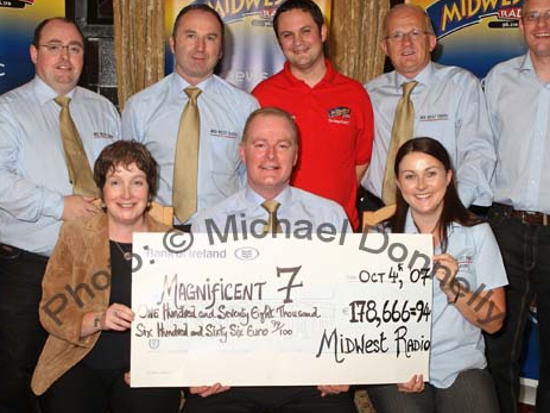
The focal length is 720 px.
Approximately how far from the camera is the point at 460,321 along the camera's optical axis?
262 cm

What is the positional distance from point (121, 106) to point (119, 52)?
385 mm

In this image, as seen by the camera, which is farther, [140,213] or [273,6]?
[273,6]

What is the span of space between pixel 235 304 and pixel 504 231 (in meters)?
1.42

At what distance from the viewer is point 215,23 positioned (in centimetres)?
334

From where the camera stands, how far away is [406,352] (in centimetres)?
254

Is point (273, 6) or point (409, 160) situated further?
point (273, 6)

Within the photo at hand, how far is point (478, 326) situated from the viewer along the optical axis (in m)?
2.64

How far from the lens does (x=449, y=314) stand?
2.62 meters

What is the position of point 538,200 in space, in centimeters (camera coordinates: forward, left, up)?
(319, -117, 3)

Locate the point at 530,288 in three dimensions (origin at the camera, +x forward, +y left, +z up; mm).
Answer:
(3249, -1153, -370)

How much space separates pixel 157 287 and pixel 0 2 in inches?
82.7

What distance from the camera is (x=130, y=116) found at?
11.2 feet

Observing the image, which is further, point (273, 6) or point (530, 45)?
point (273, 6)

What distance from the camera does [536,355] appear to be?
14.3ft

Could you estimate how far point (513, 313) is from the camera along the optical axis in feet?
10.8

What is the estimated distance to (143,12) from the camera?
5212mm

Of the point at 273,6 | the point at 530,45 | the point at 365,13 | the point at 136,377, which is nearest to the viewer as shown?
the point at 136,377

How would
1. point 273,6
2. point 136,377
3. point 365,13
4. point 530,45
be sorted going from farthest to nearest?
point 365,13, point 273,6, point 530,45, point 136,377

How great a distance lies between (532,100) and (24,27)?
259 centimetres

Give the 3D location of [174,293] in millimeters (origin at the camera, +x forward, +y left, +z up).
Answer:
(2469, 343, -295)

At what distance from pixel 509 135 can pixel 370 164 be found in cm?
76

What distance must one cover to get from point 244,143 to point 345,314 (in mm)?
791
